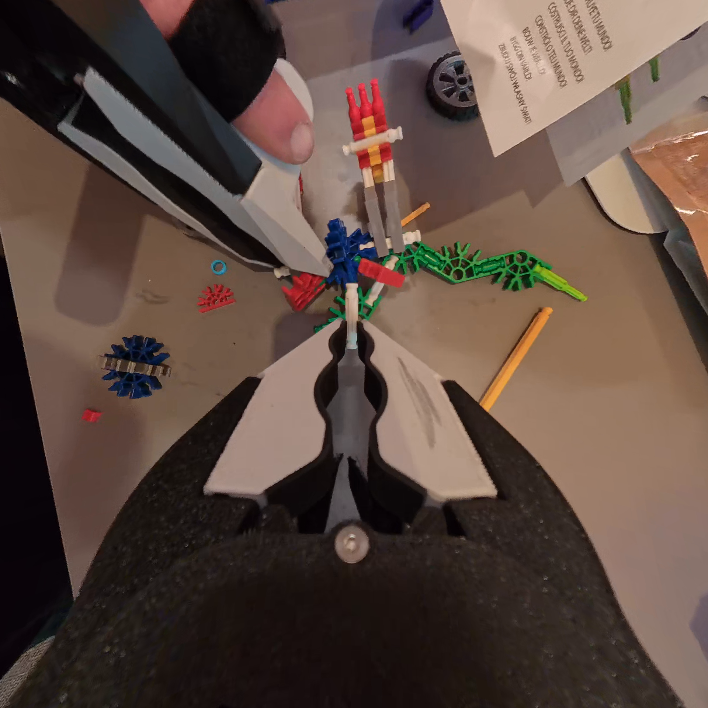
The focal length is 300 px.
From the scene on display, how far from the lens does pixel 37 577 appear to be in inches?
8.50

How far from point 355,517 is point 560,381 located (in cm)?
14.3

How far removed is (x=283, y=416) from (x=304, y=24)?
0.28 m

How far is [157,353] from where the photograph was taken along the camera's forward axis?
0.606ft

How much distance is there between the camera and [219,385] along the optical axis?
0.595 ft

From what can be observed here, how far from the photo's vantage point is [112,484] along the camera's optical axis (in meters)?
0.17

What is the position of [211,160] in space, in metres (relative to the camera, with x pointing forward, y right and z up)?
(0.085, -0.041, 0.056)

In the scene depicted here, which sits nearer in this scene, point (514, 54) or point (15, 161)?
point (514, 54)

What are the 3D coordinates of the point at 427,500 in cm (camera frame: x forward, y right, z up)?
(6.4, 1.6, -3.2)

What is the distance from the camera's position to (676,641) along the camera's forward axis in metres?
0.16

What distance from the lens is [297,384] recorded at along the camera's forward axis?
93mm

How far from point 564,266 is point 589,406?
86mm

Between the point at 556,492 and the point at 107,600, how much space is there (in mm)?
85

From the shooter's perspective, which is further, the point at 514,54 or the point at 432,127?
the point at 432,127

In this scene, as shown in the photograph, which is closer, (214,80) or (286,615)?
(286,615)

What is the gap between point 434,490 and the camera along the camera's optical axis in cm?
6.4

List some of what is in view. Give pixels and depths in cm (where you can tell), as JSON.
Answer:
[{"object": "green connector", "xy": [368, 312]}, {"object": "grey worktop", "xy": [574, 421], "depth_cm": 17.2}]

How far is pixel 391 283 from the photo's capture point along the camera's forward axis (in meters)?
0.15
